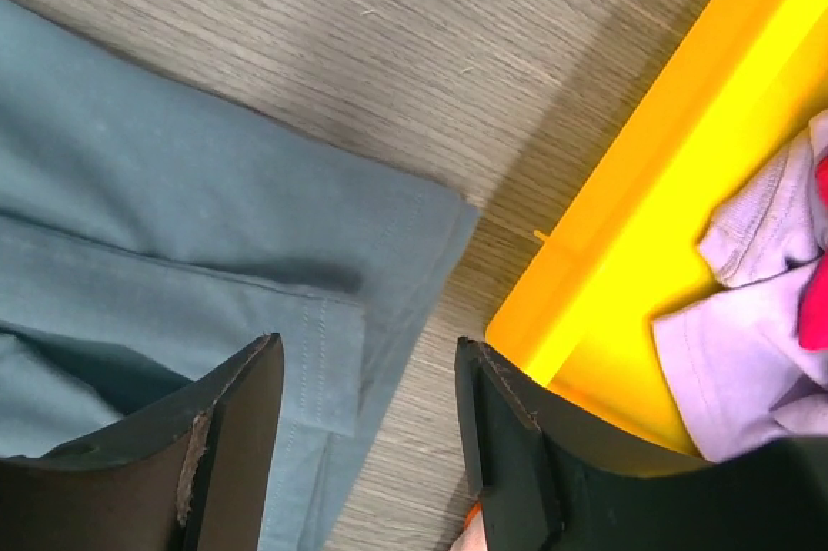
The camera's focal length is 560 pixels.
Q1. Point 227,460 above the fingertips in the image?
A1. No

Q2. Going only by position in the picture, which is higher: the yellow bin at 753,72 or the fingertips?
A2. The yellow bin at 753,72

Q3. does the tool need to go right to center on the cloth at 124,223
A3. No

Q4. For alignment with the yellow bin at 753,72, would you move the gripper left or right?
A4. right

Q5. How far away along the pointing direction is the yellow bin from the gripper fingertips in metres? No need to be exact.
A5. 0.06

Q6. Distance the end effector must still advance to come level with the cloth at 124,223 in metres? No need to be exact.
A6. 0.06

